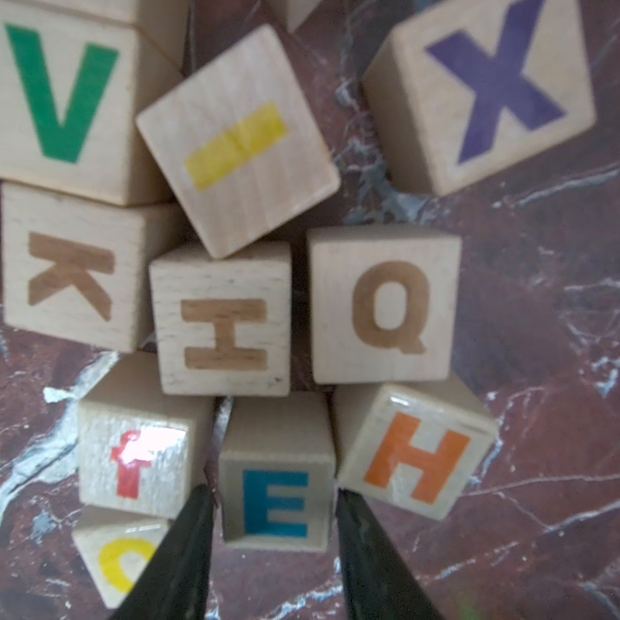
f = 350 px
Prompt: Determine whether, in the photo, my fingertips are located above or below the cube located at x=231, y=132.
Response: Below.

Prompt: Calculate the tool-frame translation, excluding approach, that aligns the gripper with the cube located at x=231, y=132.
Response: Left: 0.009 m, then up: 0.085 m.

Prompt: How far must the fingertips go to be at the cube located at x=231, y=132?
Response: 0.086 m.

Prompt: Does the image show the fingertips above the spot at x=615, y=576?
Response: Yes.

